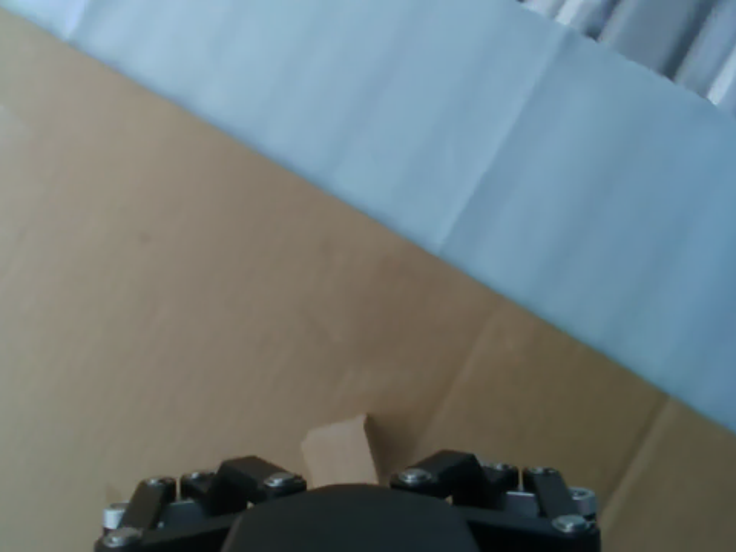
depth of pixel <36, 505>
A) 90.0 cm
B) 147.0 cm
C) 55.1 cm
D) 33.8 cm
D)
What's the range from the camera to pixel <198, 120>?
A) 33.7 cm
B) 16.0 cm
A)
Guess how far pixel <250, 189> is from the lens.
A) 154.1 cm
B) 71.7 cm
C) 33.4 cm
C)
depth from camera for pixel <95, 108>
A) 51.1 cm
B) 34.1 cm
B)
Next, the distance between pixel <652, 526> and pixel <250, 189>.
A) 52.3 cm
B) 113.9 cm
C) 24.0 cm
C)
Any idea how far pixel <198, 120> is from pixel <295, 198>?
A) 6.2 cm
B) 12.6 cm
A)
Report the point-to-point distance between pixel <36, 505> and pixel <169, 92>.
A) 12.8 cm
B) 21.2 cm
B)
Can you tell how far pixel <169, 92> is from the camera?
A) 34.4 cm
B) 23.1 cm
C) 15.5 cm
A)
